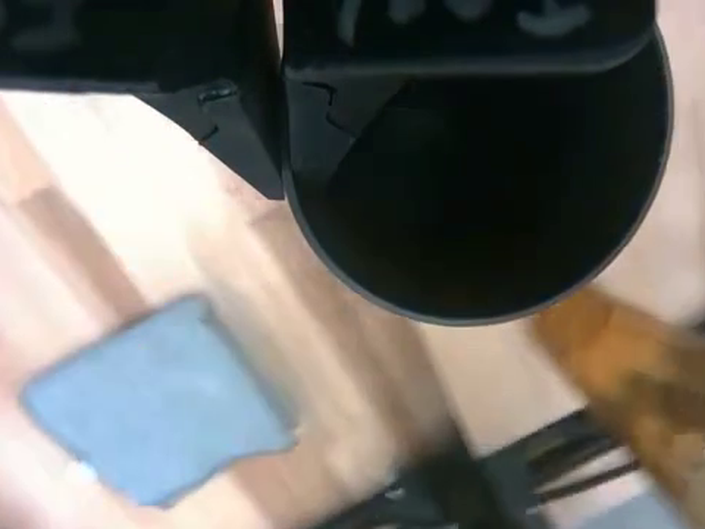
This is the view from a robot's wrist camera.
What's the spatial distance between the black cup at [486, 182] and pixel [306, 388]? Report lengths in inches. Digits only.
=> 11.7
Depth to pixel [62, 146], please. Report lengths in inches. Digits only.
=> 11.9
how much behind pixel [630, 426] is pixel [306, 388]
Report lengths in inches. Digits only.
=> 5.6
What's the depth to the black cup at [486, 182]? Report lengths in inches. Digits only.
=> 6.0
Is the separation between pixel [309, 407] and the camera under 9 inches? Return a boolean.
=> false
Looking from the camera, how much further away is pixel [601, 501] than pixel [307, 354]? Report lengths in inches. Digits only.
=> 5.1
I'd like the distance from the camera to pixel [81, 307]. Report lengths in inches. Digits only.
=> 13.5
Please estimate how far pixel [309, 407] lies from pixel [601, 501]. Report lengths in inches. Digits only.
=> 14.1
